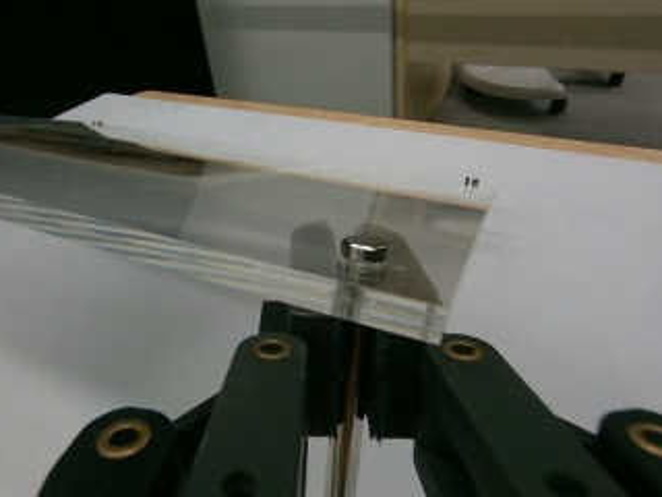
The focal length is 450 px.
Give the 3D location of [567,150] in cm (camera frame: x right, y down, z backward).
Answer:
(19.1, -8.0, -37.5)

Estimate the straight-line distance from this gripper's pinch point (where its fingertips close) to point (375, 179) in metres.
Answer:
0.248

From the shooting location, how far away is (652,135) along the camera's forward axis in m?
1.427

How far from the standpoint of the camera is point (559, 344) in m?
0.225

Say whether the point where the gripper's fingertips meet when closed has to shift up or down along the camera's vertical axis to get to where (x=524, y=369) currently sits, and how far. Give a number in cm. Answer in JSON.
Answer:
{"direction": "down", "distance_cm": 5.0}

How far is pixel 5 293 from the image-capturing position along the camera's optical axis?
0.288 metres

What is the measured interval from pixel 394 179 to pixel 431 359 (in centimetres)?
29.0

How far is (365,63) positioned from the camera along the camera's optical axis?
4.494 ft

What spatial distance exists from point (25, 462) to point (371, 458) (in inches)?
6.18

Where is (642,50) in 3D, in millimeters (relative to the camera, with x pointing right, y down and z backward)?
(730, -465, -1101)

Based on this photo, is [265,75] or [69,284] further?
[265,75]

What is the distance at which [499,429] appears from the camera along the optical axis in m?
0.053

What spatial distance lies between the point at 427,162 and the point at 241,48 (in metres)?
1.289

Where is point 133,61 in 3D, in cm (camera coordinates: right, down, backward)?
(-54.2, -51.4, -119.3)

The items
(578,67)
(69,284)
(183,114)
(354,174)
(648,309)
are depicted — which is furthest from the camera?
(578,67)

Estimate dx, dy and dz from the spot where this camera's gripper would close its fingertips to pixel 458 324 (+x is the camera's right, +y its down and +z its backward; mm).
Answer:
(65, 33, -126)

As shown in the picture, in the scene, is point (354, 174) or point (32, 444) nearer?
point (32, 444)

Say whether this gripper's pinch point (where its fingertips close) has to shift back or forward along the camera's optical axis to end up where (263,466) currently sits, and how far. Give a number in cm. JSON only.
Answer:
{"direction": "back", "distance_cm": 6.6}

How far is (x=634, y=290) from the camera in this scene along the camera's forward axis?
247 millimetres

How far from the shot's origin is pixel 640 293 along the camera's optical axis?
246 millimetres

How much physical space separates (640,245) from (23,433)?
34.7cm

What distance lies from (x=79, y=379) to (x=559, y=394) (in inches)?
9.26

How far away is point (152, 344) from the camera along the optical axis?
24.4 centimetres

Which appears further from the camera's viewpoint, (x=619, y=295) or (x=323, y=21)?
(x=323, y=21)

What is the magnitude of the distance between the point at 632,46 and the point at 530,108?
0.537 metres

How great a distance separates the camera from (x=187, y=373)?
0.228 m

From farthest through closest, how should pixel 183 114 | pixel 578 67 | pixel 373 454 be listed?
pixel 578 67 > pixel 183 114 > pixel 373 454
